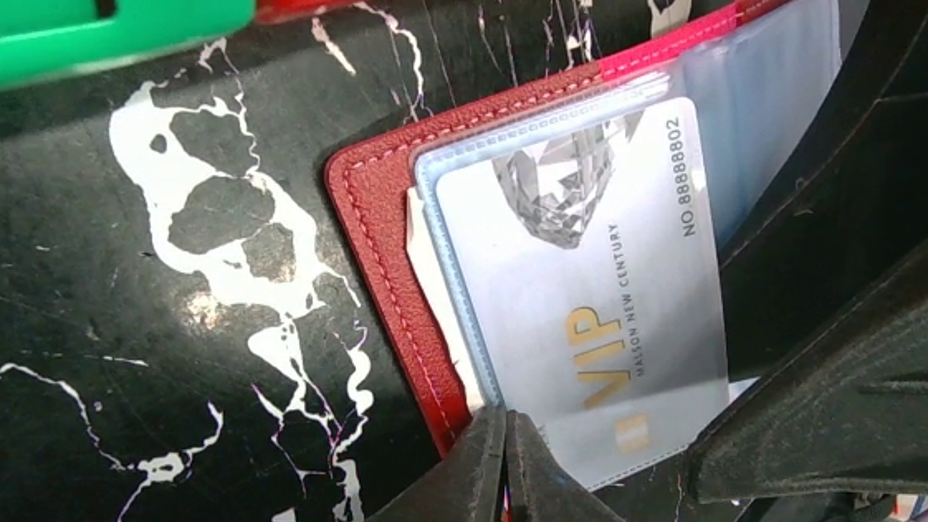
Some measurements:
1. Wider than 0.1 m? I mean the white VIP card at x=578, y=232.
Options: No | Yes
No
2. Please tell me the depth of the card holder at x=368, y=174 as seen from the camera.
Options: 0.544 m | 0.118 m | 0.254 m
0.118 m
